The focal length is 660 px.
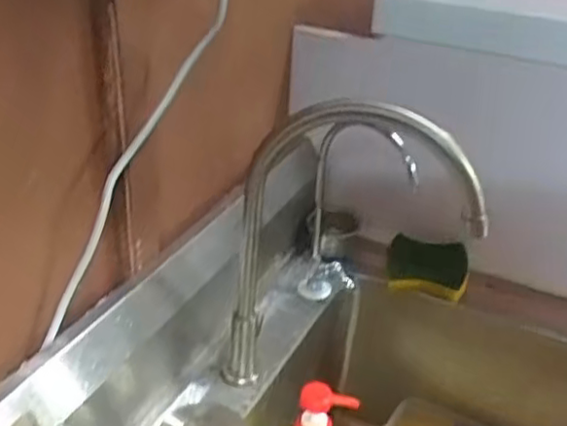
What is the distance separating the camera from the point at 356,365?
901mm

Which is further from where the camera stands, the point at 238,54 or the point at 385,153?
the point at 238,54

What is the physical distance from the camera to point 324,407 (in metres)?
0.617

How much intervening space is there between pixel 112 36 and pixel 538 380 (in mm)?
643

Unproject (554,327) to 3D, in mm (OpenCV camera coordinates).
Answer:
(326, 137, 799)

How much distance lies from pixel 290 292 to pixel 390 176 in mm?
193

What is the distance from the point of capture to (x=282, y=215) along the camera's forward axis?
824 millimetres

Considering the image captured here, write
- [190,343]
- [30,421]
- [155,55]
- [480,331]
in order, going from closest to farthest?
[30,421], [155,55], [190,343], [480,331]

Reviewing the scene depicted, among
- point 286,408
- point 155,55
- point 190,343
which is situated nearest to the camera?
point 155,55

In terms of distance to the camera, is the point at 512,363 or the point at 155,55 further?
the point at 512,363

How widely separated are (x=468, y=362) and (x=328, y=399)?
304 millimetres

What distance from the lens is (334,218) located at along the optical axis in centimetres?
94.9

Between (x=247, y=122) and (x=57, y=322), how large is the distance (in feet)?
1.536

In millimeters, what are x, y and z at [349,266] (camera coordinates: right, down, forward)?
(87, 70, 876)

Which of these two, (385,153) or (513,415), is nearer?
(385,153)

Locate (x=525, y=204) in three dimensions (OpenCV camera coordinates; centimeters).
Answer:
(31.1, -1.1, 85.1)

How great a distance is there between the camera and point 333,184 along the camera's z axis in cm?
87.0

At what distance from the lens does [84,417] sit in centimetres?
60.4

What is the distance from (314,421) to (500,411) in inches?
13.85

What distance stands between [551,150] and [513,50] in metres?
0.181

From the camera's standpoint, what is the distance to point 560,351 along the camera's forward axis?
0.789 metres

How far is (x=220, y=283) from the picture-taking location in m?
0.758

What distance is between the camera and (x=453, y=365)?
2.819 feet
